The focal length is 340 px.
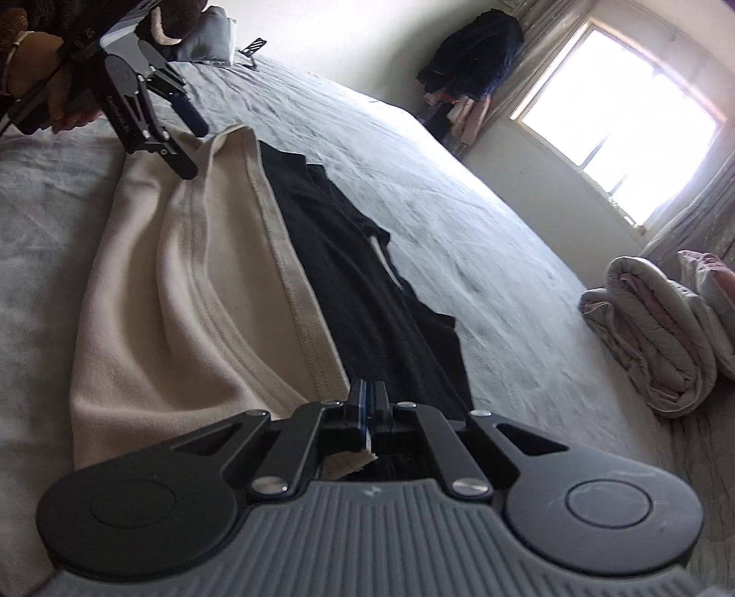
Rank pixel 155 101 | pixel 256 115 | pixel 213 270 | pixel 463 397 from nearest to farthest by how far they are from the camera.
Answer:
pixel 213 270 < pixel 463 397 < pixel 155 101 < pixel 256 115

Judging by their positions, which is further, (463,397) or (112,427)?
(463,397)

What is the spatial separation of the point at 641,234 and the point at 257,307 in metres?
2.538

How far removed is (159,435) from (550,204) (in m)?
2.623

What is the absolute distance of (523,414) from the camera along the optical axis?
318 mm

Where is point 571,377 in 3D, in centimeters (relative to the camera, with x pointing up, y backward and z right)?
(-11.4, -45.8, 31.2)

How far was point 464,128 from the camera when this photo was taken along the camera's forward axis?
7.712 feet

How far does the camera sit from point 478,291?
18.88 inches

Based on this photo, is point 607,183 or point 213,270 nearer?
point 213,270

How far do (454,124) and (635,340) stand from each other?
2189 millimetres

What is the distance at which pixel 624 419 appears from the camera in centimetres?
48.3

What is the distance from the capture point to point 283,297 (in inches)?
8.94

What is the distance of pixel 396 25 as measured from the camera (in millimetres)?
1784

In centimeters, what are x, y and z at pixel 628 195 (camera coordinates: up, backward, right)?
(80.2, -189.7, 190.3)

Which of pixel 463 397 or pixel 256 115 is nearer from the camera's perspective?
pixel 463 397

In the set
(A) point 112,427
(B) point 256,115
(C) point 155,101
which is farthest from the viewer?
(B) point 256,115

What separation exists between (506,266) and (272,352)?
0.588 m

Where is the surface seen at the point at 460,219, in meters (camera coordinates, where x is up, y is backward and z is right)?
(0.185, -0.716, 0.197)

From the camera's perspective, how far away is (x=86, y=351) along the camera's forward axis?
0.121 meters

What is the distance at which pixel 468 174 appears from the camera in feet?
4.636

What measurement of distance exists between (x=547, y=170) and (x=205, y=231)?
2.590 m

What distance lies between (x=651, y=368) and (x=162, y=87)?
45.12 inches

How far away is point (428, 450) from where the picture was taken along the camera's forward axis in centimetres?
7.2
